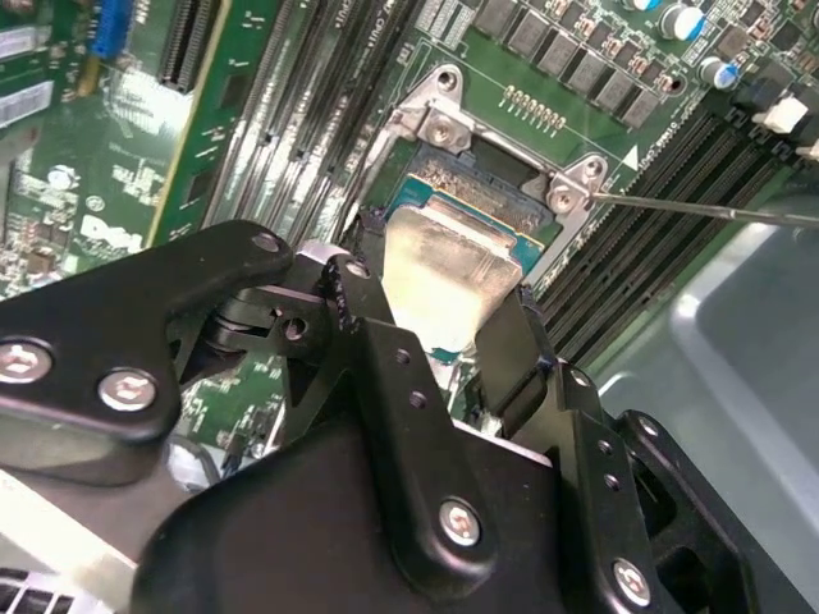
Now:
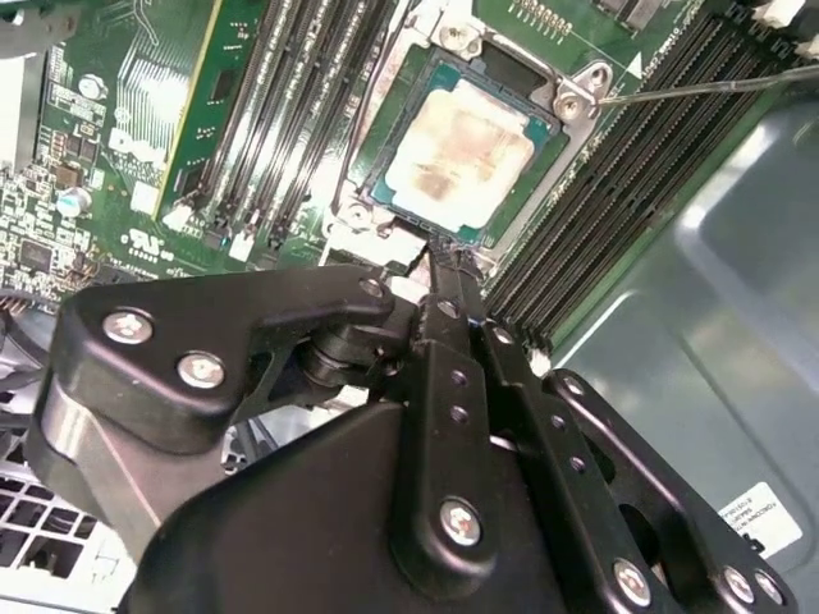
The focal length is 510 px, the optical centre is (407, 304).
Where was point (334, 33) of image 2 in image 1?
[316, 128]
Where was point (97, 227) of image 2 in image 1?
hidden
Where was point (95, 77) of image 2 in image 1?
[66, 168]
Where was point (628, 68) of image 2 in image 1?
[624, 160]
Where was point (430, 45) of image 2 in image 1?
[417, 139]
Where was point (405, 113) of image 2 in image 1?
[391, 202]
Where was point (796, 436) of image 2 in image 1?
[796, 575]
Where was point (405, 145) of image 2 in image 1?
[390, 237]
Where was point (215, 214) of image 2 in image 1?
hidden
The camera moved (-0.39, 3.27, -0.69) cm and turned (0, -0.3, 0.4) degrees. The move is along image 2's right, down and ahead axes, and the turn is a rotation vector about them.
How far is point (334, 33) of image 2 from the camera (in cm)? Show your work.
In image 1: (316, 128)
Lens distortion: small
Corrected for the turn = (316, 128) rotated by (0, 0.3, -0.4) degrees = (318, 129)
Shift in y = 129 - 33 = 96 px
Pixels from centre = 129 - 304 = -175 px
Depth = (focal length * move down - pixels from centre * move ahead) / shift = (510 * 3.27 - (-175) * (-0.69)) / 96 = (1667.7 - 120.75) / 96 = 1546.95 / 96 = 16.1 cm
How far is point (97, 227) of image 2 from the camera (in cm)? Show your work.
In image 1: hidden, so can't triangulate
Depth by eye ~ 19.7 cm
